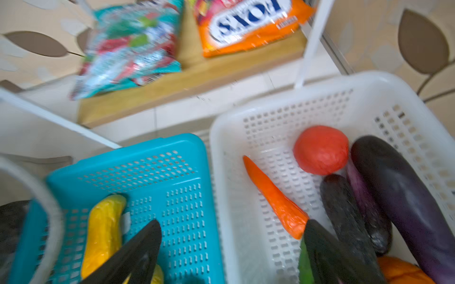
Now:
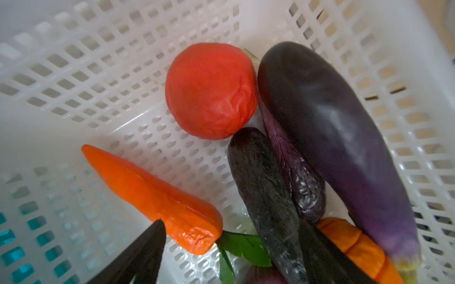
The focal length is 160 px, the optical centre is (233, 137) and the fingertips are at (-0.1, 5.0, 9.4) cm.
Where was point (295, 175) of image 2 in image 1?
[368, 212]
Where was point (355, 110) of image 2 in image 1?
[413, 178]
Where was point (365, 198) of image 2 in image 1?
[422, 238]
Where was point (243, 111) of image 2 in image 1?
[339, 162]
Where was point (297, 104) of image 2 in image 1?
[375, 166]
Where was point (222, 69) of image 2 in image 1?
[333, 139]
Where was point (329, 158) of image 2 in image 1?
[394, 203]
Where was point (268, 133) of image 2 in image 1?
[350, 182]
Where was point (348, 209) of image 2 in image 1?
[410, 247]
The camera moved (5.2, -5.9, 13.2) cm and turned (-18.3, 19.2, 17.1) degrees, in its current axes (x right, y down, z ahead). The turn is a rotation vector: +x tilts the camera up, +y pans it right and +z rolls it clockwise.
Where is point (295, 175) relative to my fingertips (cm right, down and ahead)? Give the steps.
Match in image 1: (368, 212)
Lens distortion: small, but non-square pixels can throw off triangulation
Depth by eye ≈ 13.0 cm
Right of the camera ≈ 5.1 cm
Down from the camera ≈ 2.9 cm
Offset = (right, down, depth) - fingertips = (5.1, 2.9, 13.0) - (-0.1, 5.0, 9.4) = (5.2, -2.1, 3.6) cm
Between the fingers? no
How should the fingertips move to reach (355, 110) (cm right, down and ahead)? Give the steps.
Match in image 1: (413, 178)
Lens distortion: small
Corrected for the turn = (413, 178) rotated by (18.3, -19.2, -17.1) degrees = (321, 87)
Shift in x = 321 - 355 = -34 px
Pixels from centre = 321 - 233 = 88 px
Depth = (focal length · move right - pixels from centre · move ahead) / shift = (160 · 5.2 - 88 · 13.2) / (-34) = (832 - 1161.6) / (-34) = -329.6 / (-34) = 9.7 cm
Right of the camera = (x - centre x) · depth / focal length = (355 - 233) · 9.7 / 160 = 7.4 cm
Down from the camera = (y - centre y) · depth / focal length = (110 - 137) · 9.7 / 160 = -1.6 cm
Offset = (right, down, depth) - fingertips = (7.4, -1.6, 9.7) - (-0.1, 5.0, 9.4) = (7.5, -6.6, 0.3) cm
Between the fingers? no
